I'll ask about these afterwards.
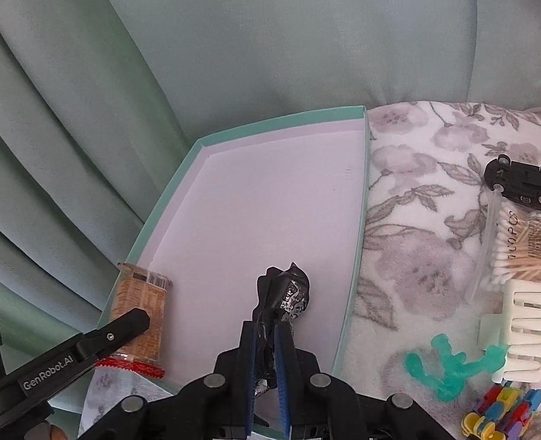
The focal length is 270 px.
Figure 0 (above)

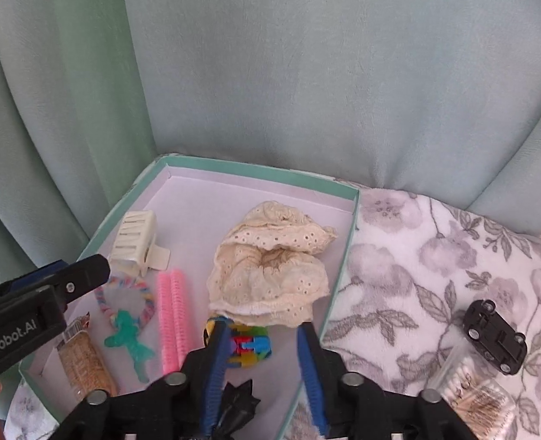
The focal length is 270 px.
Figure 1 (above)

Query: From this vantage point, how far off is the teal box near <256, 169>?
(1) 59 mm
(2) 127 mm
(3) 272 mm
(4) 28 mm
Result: 3
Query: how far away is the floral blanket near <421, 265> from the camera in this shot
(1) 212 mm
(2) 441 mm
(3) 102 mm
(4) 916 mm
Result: 1
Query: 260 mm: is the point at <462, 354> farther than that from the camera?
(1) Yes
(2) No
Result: 2
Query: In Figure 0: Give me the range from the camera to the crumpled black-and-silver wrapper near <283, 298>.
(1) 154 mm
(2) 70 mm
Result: 1
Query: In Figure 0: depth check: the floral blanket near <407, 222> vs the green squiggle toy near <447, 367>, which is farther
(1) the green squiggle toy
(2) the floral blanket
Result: 2
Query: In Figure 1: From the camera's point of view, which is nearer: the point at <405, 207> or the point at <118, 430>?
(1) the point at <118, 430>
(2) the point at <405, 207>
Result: 1
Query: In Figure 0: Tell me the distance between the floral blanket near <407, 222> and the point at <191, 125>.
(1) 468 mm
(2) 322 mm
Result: 2
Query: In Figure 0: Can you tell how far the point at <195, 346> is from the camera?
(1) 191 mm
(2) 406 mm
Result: 1
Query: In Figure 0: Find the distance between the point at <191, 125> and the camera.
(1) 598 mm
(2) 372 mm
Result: 2
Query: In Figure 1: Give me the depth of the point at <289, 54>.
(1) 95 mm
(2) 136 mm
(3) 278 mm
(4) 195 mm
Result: 4
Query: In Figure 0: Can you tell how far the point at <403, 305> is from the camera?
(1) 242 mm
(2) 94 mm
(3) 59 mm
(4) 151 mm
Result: 4
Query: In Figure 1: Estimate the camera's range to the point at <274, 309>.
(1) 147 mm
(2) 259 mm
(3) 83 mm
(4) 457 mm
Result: 1
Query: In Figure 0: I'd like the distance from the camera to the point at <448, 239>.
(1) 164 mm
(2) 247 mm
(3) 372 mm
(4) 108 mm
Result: 1
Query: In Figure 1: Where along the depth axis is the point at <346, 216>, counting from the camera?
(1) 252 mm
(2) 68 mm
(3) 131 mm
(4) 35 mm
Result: 1
